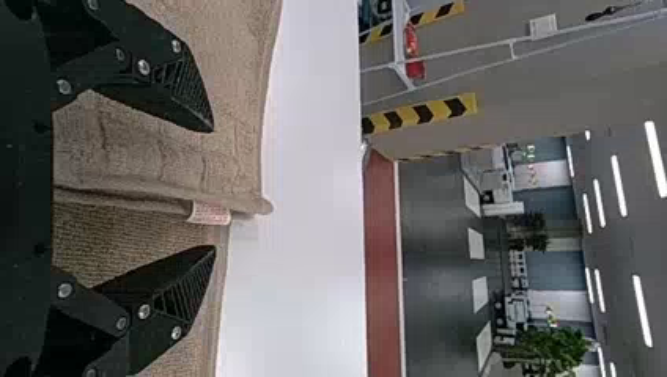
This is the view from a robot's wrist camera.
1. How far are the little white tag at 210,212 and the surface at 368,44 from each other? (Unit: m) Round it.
2.3 m
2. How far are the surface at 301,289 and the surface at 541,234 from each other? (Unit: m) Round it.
14.0 m
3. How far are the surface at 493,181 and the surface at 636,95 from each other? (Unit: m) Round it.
6.6 m
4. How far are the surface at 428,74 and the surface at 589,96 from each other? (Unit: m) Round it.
0.9 m
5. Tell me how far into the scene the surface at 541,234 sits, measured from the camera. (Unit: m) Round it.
12.1 m
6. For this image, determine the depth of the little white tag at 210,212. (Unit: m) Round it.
0.2 m
